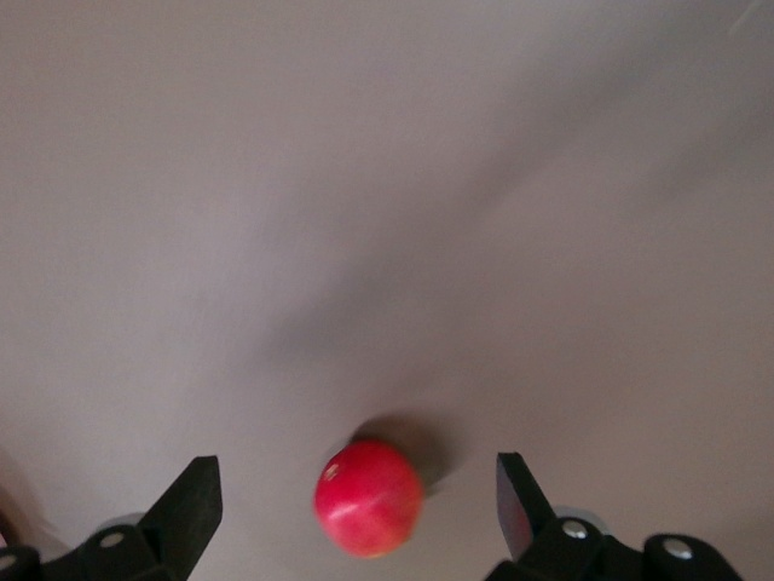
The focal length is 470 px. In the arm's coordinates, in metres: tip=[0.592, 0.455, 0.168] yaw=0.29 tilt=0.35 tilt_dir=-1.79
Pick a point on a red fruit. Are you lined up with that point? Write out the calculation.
Red fruit: pixel (369, 495)
Where the gripper would land: (414, 279)
Offset right in the image: about -0.021 m
Offset up in the image: about -0.128 m
Image right, in the arm's axes = (cos(yaw), sin(yaw)) = (cos(0.29), sin(0.29)) = (0.958, 0.286)
Image up, in the arm's axes = (-sin(yaw), cos(yaw)) = (-0.286, 0.958)
Move = offset right * image right + offset up * image up = -0.021 * (0.958, 0.286) + (-0.128) * (-0.286, 0.958) = (0.016, -0.129) m
Target = tip + move = (0.592, 0.455) + (0.016, -0.129) = (0.608, 0.326) m
Distance to move = sqrt(0.016^2 + (-0.129)^2) = 0.130 m
Lined up (within 0.02 m)? 0.130 >= 0.02, so no
